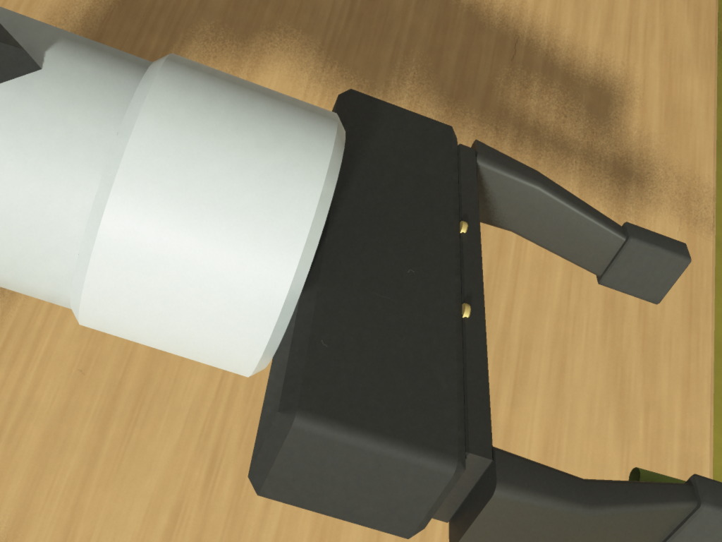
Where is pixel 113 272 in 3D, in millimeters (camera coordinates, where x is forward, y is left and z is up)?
(196, 52, 0)

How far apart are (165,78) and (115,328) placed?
0.06 m

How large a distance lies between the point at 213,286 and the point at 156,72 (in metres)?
0.05

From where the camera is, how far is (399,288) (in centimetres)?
21.1

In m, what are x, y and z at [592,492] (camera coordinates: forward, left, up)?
(0.189, -0.047, -0.045)

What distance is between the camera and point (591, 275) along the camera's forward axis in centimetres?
44.8

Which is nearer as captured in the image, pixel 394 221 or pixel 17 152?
pixel 17 152

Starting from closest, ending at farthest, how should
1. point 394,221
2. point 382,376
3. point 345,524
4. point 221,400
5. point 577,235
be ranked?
1. point 382,376
2. point 394,221
3. point 577,235
4. point 345,524
5. point 221,400

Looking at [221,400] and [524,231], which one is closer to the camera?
[524,231]

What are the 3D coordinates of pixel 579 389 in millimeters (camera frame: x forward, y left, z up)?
(416, -98, -53)

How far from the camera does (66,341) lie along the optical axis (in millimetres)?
438

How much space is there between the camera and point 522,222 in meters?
0.29

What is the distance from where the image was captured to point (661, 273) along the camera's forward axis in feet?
0.93

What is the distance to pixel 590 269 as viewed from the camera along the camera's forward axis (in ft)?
0.94

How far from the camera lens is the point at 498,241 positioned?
46.1 centimetres

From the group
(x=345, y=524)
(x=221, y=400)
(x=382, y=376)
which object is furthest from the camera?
(x=221, y=400)

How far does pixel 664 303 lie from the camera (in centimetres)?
43.9

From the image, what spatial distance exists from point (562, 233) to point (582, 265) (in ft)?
0.04

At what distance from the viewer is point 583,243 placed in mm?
284

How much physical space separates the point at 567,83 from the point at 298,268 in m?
0.36

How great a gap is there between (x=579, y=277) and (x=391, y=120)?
0.682ft

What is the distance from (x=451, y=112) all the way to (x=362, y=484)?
35.4 centimetres

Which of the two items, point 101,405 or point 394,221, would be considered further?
point 101,405
